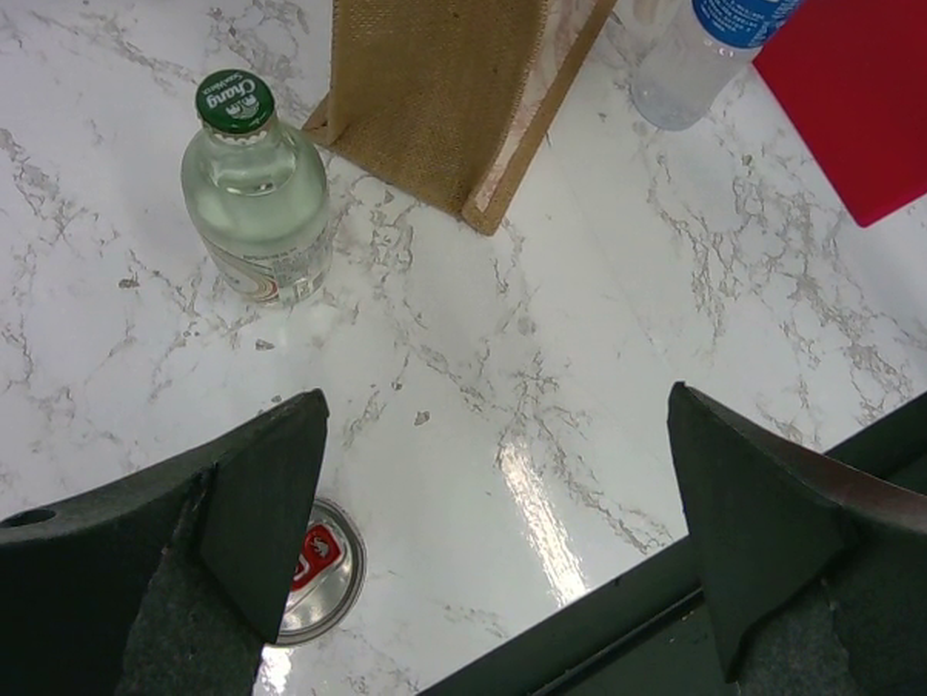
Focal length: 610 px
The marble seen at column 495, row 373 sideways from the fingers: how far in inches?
That's 0.1 inches to the left.
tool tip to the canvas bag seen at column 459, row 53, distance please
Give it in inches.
roughly 8.7 inches
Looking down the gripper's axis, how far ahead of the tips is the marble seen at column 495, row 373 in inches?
Estimated 5.8 inches.
